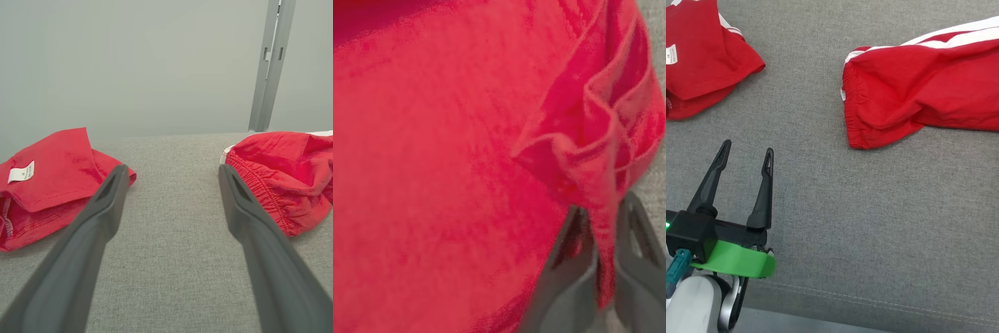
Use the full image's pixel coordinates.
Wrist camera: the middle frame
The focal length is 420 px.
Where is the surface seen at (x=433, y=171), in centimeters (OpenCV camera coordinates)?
(-1.7, 0.1, 12.0)

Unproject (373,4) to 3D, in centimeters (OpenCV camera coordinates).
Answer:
(-3.8, -5.0, 13.9)

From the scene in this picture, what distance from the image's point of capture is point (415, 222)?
0.117m

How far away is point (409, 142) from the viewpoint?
12.5cm

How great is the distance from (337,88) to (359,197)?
3.7cm

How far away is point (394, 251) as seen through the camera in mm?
116

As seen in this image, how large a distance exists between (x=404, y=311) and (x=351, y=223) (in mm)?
29

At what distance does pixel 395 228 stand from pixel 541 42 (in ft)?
0.215

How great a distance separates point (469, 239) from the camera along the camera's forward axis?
110 mm

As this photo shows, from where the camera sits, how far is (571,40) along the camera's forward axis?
11.9 cm

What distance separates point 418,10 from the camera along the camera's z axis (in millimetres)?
139

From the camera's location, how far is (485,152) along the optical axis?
0.117 meters

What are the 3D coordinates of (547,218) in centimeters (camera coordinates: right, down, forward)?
(1.2, 1.3, 10.5)

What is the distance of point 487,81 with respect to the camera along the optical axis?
12.4 cm

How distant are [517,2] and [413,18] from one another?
33 mm

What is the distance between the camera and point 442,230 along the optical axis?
0.372 feet
